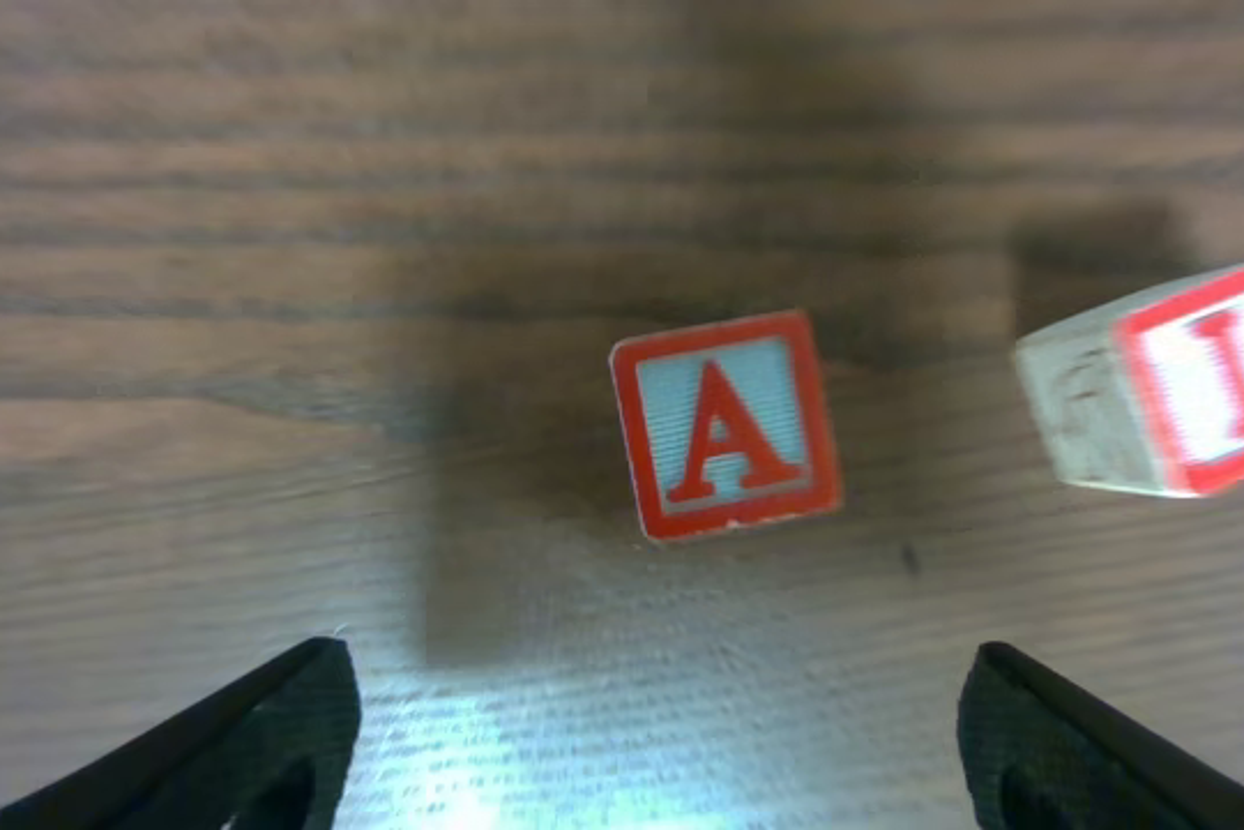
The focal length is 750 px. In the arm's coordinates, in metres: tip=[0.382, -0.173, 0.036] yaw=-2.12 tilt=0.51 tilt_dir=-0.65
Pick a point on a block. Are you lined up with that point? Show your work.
Block: pixel (724, 427)
Where the gripper would land: (634, 609)
Error right in the picture ≈ 0.012 m
Error up in the picture ≈ 0.032 m
Picture right, in the arm's axes = (cos(yaw), sin(yaw)) = (cos(-2.12), sin(-2.12)) = (-0.522, -0.853)
Picture up, in the arm's axes = (-sin(yaw), cos(yaw)) = (0.853, -0.522)
Move = error right × picture right + error up × picture up = 0.012 × (-0.522, -0.853) + 0.032 × (0.853, -0.522) = (0.021, -0.027) m
Target = tip + move = (0.382, -0.173) + (0.021, -0.027) = (0.403, -0.200) m
Distance to move = √(0.021² + (-0.027)²) = 0.034 m
Lined up (within 0.02 m)? 0.034 ≥ 0.02, so no
